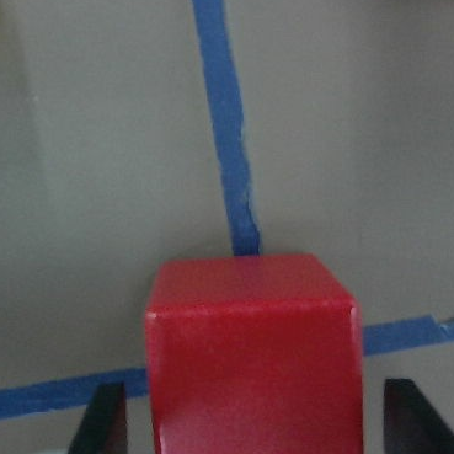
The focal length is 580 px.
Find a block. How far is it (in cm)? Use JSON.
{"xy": [252, 361], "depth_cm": 13.0}
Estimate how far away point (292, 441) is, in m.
0.133
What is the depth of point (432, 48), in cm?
16.7
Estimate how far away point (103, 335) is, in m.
0.181
